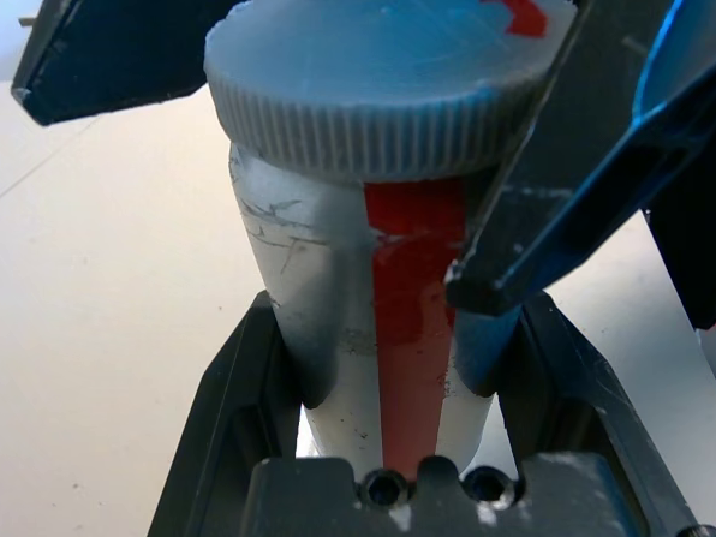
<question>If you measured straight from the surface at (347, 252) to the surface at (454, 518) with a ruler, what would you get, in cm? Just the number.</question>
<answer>3.5</answer>
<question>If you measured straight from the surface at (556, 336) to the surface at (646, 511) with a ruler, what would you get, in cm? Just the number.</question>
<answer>3.3</answer>
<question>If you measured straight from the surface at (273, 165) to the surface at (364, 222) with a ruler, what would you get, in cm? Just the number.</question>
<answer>1.4</answer>
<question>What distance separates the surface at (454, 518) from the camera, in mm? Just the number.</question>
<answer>55</answer>
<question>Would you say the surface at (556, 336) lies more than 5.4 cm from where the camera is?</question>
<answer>Yep.</answer>
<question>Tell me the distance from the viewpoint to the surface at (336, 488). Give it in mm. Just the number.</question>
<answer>60</answer>
